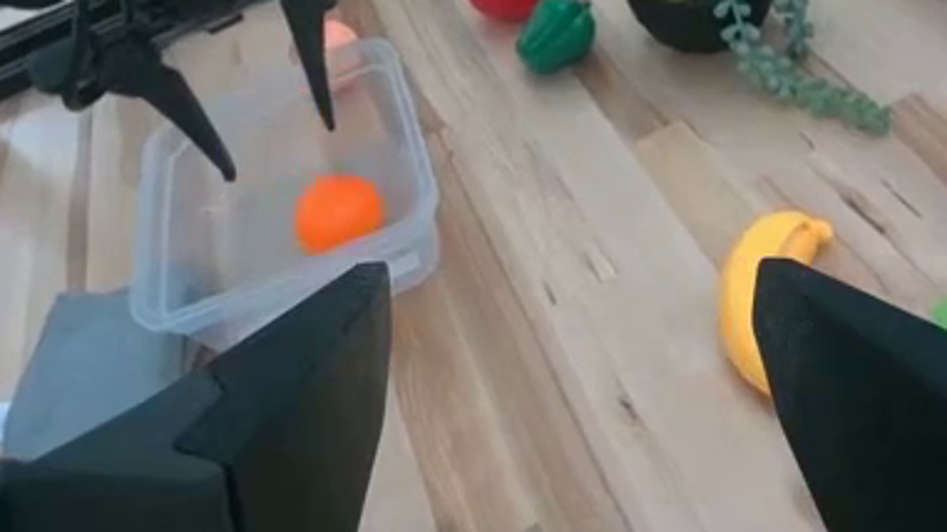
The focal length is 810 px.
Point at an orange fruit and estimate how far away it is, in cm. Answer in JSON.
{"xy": [341, 207], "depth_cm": 45.8}
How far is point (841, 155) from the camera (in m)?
0.438
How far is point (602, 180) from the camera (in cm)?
47.3
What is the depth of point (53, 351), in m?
0.481
